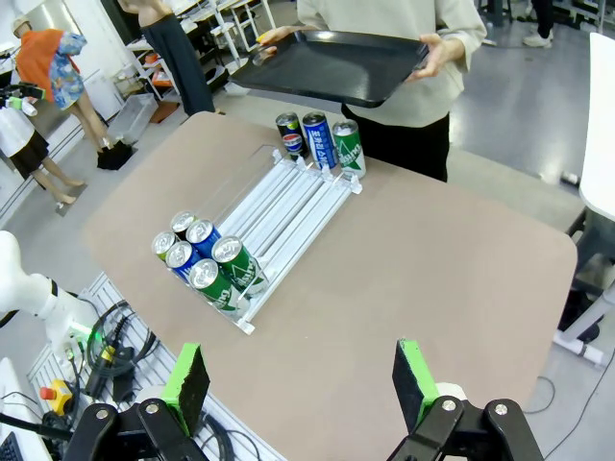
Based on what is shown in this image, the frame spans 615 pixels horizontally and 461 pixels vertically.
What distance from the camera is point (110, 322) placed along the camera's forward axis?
882 mm

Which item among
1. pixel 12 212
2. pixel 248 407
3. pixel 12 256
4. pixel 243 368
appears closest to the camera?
pixel 248 407

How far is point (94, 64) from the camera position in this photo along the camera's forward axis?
3103mm

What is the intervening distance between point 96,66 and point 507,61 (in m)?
4.197

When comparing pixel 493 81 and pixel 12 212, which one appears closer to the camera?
pixel 493 81

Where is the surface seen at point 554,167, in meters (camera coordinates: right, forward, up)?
(1.451, 1.667, 0.422)

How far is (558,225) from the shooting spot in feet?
4.831

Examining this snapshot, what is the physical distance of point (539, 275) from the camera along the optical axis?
522 millimetres

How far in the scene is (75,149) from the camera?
3.446 metres

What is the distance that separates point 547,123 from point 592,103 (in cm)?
143.0

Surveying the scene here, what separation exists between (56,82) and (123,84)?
4.471 feet

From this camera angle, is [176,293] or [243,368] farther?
[176,293]

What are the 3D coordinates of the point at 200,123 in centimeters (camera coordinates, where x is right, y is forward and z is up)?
(-35.6, 107.8, 38.3)

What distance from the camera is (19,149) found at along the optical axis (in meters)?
1.957

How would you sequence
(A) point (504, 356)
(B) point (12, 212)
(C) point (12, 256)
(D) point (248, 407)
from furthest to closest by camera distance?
1. (B) point (12, 212)
2. (C) point (12, 256)
3. (D) point (248, 407)
4. (A) point (504, 356)

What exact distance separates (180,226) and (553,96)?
2690mm

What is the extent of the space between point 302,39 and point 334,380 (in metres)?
0.760

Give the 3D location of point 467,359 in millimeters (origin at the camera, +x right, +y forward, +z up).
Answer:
(249, 486, -188)

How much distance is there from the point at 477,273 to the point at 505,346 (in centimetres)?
14.0

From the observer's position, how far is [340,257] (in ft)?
2.136

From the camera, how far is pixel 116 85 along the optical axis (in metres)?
3.303

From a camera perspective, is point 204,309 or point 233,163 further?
point 233,163

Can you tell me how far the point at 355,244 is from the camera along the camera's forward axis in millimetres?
659
